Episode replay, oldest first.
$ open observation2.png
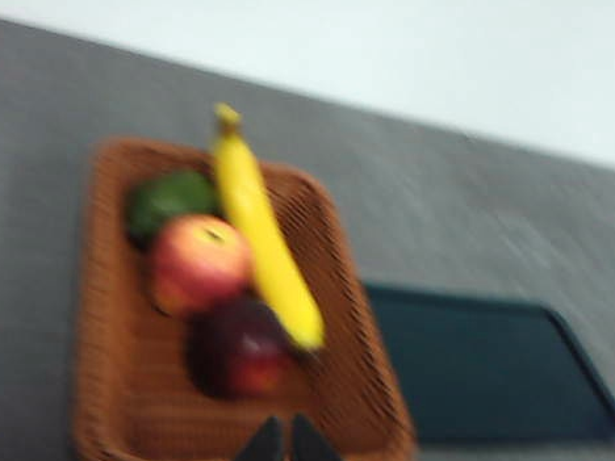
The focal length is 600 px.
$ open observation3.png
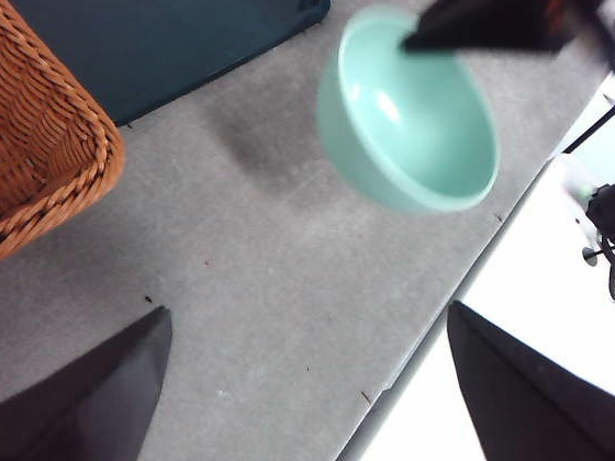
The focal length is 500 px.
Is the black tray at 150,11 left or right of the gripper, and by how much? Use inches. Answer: left 5.0 in
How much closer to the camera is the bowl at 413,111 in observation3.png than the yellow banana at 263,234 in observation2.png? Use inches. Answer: 3.9 in
